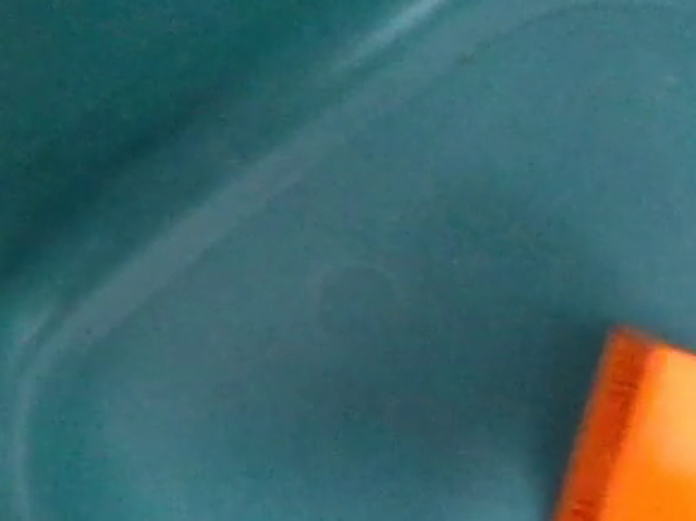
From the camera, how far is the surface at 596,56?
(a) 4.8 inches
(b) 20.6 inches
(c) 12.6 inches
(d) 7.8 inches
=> a
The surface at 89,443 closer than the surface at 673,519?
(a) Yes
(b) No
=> b
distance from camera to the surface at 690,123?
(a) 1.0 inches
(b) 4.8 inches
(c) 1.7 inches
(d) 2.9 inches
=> b
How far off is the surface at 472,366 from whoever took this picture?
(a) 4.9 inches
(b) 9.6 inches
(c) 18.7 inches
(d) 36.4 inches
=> a
